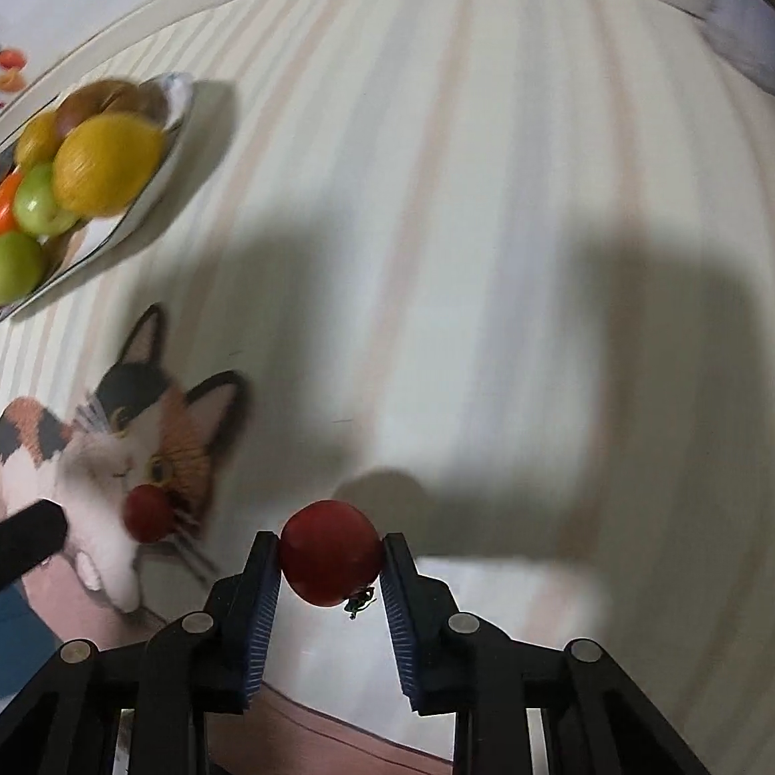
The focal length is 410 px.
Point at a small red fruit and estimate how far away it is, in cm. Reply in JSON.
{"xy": [329, 544], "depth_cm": 10.8}
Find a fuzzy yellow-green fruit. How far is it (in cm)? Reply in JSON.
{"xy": [110, 156], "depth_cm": 14.4}
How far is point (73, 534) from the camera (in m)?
0.21
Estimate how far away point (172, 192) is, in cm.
19.5
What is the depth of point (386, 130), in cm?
14.8
